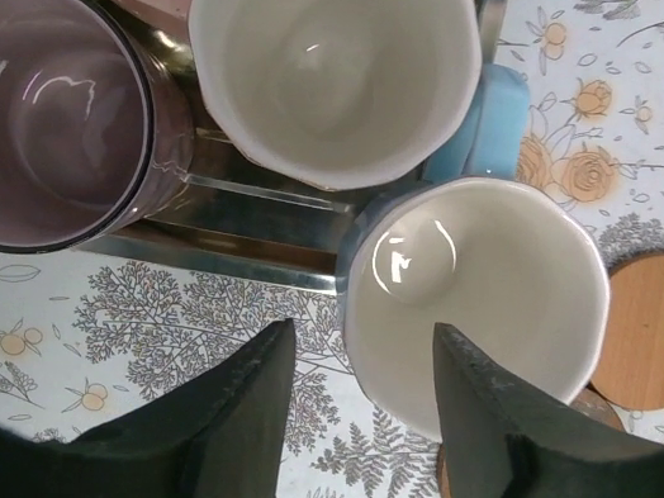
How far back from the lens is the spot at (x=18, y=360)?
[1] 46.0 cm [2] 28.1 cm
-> [2]
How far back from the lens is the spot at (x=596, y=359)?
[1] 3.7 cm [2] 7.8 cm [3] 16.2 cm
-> [3]
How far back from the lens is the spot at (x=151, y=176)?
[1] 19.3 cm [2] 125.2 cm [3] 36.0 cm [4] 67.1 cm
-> [1]
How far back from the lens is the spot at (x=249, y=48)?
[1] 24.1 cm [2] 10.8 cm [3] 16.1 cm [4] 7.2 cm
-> [3]
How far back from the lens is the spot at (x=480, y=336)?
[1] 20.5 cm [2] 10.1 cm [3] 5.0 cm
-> [1]
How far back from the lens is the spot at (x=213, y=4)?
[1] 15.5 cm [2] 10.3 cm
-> [1]
